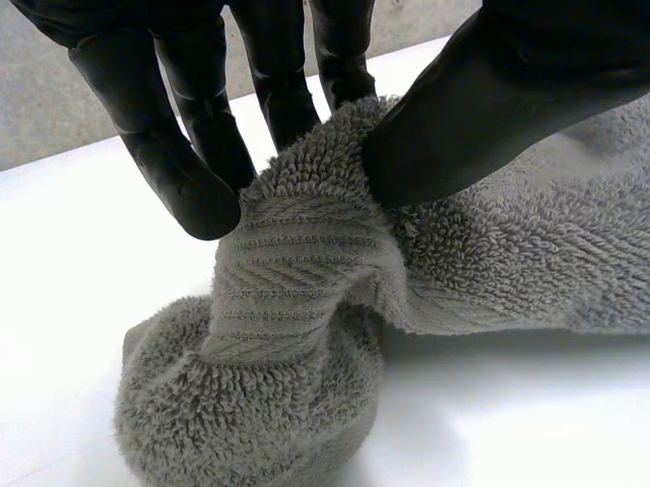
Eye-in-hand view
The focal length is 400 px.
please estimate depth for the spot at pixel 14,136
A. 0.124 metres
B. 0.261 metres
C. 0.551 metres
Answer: C
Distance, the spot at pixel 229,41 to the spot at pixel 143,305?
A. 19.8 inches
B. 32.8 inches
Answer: A
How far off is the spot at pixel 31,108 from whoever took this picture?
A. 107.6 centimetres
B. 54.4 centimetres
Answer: B
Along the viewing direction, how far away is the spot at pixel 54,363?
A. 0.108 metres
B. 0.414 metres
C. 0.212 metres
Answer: C
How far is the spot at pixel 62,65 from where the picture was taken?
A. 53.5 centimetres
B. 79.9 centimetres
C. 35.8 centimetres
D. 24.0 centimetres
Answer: A
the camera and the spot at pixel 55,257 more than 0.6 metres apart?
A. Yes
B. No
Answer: B
